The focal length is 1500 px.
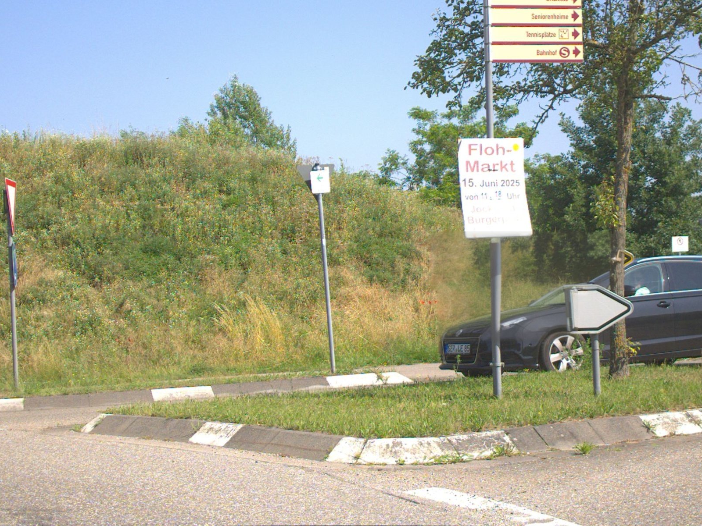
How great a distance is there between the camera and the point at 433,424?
10.9 metres

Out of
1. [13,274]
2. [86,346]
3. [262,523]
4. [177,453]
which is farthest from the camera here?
[13,274]

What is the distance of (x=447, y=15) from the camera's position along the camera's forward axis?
46.1 feet

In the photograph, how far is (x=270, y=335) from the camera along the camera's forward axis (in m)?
25.0

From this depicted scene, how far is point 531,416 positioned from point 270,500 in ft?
10.0

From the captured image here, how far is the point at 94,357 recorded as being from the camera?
80.5ft

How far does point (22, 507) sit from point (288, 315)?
18.0m

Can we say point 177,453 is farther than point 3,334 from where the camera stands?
No

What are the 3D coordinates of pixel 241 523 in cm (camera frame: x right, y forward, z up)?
(-59, 808, -139)

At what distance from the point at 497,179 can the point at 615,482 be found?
42.7 metres

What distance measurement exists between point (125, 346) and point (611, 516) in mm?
17682

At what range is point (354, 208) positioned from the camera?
30417 mm

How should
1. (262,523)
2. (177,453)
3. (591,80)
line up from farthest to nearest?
(591,80) → (177,453) → (262,523)

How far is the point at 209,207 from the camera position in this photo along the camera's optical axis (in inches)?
1155

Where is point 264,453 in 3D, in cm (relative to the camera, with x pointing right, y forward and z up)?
(-64, 1115, -140)

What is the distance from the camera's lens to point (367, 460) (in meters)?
10.3

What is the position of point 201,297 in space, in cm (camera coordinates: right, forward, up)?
(-267, 2681, -62)

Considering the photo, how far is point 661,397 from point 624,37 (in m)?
3.26

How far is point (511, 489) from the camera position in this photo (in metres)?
9.13

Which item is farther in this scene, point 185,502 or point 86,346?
point 86,346

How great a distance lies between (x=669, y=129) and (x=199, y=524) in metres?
37.4

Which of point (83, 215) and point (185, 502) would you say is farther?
point (83, 215)

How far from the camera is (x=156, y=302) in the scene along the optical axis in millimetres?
26565
